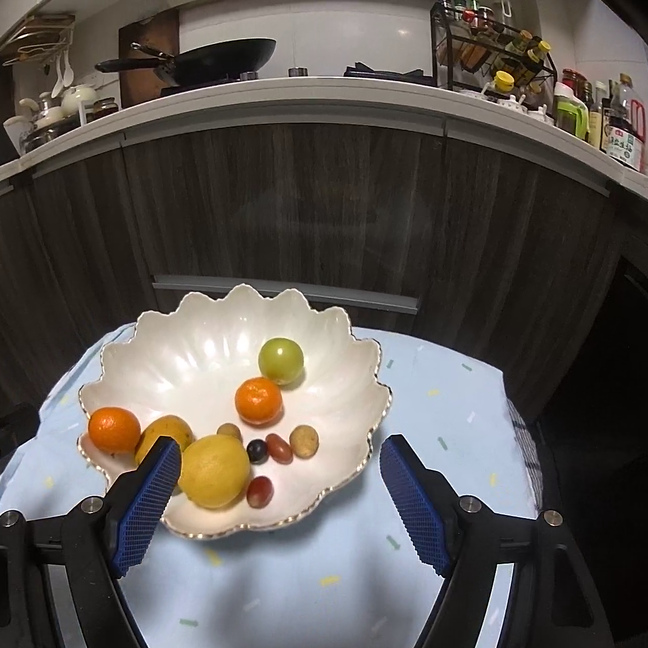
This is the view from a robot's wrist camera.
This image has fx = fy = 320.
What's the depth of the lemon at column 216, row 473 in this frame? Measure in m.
Approximately 0.217 metres.
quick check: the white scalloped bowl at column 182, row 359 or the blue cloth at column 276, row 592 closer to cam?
The blue cloth is nearer.
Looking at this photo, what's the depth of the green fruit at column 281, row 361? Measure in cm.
Looks like 31.6 centimetres.
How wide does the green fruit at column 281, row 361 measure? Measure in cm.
4.6 centimetres, roughly.
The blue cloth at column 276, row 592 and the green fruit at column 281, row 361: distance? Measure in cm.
Roughly 21.3 centimetres.
